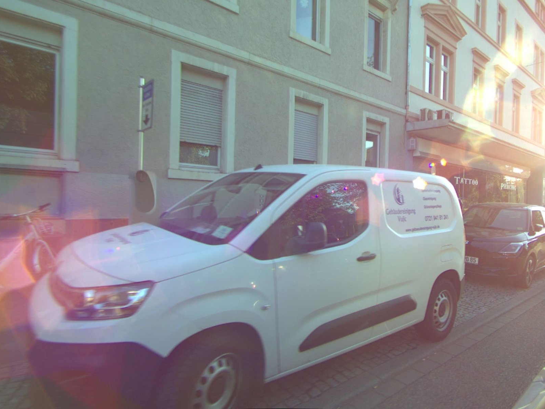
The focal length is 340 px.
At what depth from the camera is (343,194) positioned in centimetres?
311

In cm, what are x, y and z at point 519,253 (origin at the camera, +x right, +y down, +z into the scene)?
(428, 82, 575)

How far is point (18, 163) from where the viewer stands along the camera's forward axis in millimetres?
5010

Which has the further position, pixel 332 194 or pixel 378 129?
pixel 378 129

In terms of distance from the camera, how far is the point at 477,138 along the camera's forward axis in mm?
12503

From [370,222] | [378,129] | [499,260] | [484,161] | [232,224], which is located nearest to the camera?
[232,224]

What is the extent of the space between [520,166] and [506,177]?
3.02m

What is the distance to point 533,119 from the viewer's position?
2011 cm

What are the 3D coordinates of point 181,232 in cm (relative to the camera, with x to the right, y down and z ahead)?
(-70, 21, 261)

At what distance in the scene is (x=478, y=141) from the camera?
13.3m

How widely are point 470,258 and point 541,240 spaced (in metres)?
1.46

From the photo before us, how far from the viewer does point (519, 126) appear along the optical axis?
18890mm

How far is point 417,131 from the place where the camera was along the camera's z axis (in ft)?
38.4

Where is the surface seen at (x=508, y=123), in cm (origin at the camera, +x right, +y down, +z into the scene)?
(1249, -410, 1747)

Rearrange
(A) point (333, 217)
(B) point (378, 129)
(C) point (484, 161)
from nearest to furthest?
(A) point (333, 217)
(B) point (378, 129)
(C) point (484, 161)

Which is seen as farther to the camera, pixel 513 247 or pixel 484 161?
pixel 484 161

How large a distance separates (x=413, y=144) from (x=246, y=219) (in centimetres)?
1052

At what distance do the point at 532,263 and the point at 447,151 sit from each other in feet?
24.8

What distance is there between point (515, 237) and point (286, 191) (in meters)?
5.58

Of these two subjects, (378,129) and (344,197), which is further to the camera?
(378,129)

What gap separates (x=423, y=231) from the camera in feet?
11.1

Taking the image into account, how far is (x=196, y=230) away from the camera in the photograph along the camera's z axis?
2.57 m

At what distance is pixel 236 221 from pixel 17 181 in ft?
14.1
